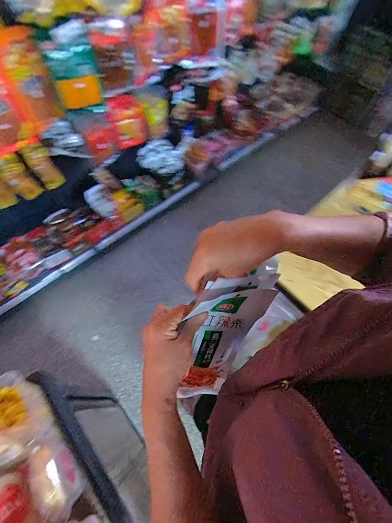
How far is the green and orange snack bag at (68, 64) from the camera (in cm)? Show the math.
Opposite edges: (60, 24), (86, 108)
Actual span ≈ 34.5 cm
Span in the image = √((86 - 60)² + (108 - 24)²) = 88 px
Focal length ≈ 260 px
Distance from the camera = focal length · actual span / span in the image = 260 · 34.5 / 88 = 101.9 cm
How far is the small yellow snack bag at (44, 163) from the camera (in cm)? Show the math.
Opposite edges: (28, 144), (57, 188)
Actual span ≈ 24.5 cm
Span in the image = √((57 - 28)² + (188 - 144)²) = 53 px
Distance from the camera = focal length · actual span / span in the image = 260 · 24.5 / 53 = 120.2 cm
